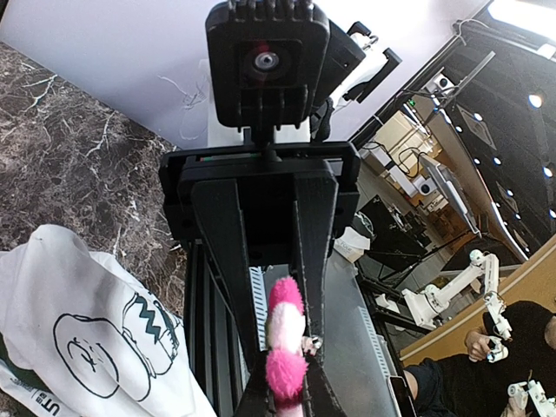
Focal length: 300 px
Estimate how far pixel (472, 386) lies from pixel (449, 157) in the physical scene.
Approx. 209.0 in
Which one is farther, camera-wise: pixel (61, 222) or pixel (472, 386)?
Pixel (472, 386)
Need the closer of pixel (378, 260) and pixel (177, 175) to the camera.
Pixel (177, 175)
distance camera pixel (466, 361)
Approx. 29.5 in
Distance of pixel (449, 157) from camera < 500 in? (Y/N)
Y
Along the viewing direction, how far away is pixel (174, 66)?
Approx. 24.1 in
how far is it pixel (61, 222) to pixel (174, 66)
Approx. 17.7 in
